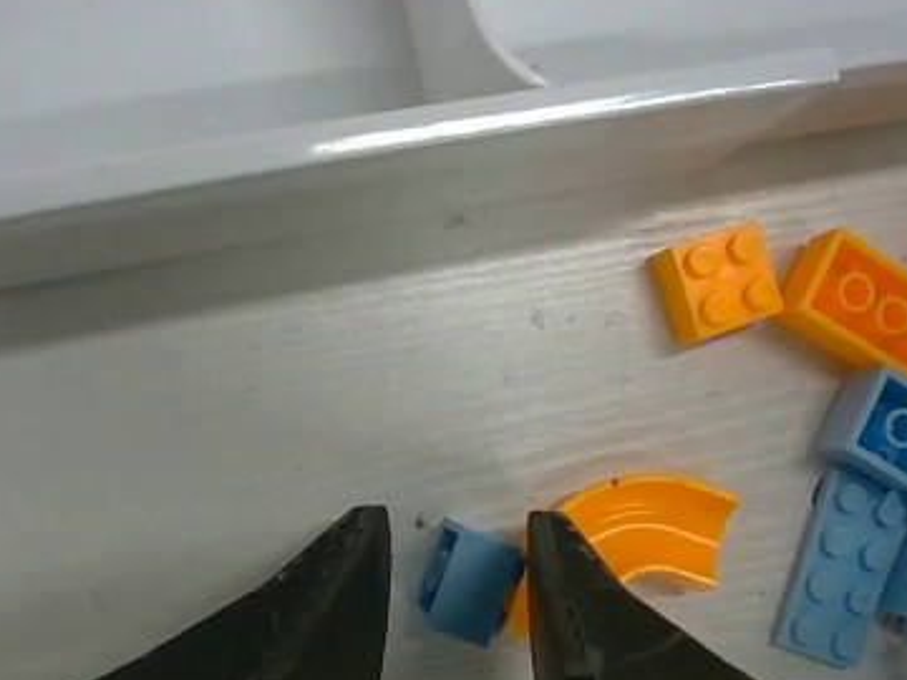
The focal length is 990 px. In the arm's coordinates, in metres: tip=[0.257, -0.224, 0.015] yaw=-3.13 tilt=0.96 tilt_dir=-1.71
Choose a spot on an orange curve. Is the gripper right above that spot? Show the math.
Orange curve: pixel (648, 527)
Going straight down, the gripper lands at: (469, 531)
Gap right in the image ≈ 0.030 m
Gap up in the image ≈ 0.000 m
Image right, in the arm's axes = (cos(yaw), sin(yaw)) = (cos(-3.13), sin(-3.13)) = (-1.000, -0.012)
Image up, in the arm's axes = (-sin(yaw), cos(yaw)) = (0.012, -1.000)
Move = gap right × image right + gap up × image up = 0.030 × (-1.000, -0.012) + 0.000 × (0.012, -1.000) = (-0.030, 0.000) m
Goal = tip + move = (0.257, -0.224) + (-0.030, 0.000) = (0.227, -0.224) m
Distance to move = √((-0.030)² + 0.000²) = 0.030 m
Lined up (within 0.02 m)? 0.030 ≥ 0.02, so no
